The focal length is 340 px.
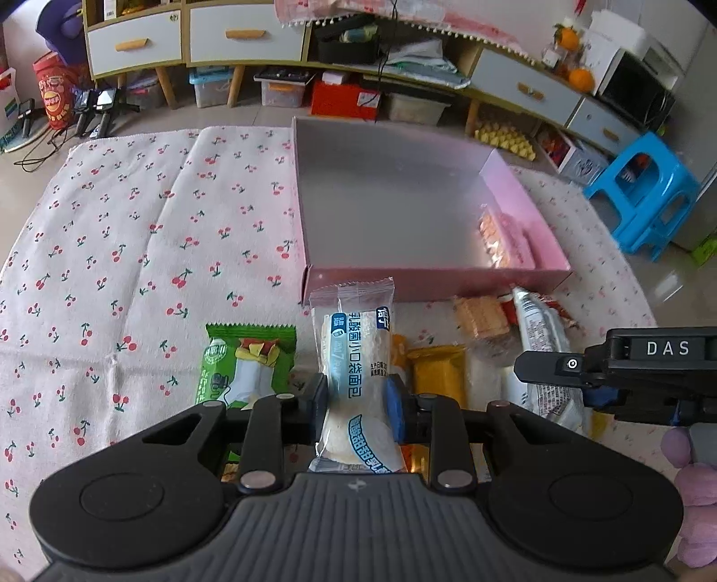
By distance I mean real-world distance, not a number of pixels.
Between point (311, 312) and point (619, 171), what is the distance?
1450 millimetres

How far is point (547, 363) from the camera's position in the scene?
13.7 centimetres

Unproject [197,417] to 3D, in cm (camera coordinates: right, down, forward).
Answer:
(-4.6, 3.3, 8.5)

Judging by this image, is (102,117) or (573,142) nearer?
(102,117)

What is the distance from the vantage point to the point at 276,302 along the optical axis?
23.8 cm

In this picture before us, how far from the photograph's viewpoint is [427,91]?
935mm

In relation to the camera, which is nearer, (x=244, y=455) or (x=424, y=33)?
(x=244, y=455)

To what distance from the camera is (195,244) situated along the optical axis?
0.25m

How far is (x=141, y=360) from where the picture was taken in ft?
0.64

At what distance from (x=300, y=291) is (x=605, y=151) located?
5.151ft

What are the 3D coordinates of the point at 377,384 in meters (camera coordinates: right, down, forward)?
(0.010, 0.038, 0.153)

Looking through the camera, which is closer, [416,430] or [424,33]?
[416,430]

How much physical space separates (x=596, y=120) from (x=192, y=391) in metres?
1.54

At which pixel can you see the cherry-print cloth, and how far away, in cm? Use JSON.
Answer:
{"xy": [135, 224], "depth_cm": 24.9}

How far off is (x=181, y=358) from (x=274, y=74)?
3.351 ft

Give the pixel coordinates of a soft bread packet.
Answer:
(356, 358)

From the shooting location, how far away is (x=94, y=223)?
242mm

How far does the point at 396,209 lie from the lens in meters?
0.32

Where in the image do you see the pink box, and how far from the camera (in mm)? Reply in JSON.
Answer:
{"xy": [430, 280], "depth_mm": 237}

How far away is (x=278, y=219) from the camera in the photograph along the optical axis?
28.1cm
